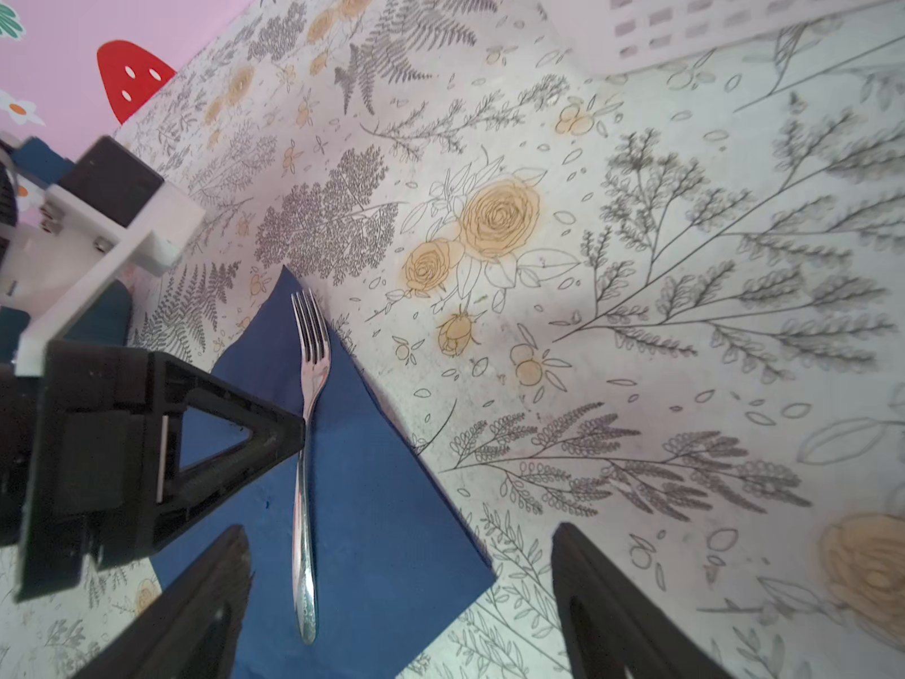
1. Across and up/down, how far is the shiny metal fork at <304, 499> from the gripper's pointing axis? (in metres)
0.048 m to the left, then 0.075 m down
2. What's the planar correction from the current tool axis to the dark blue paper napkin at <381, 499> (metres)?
0.007 m to the left, then 0.058 m down
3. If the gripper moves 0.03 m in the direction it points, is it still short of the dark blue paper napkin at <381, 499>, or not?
yes
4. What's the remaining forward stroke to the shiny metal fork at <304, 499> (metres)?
0.079 m
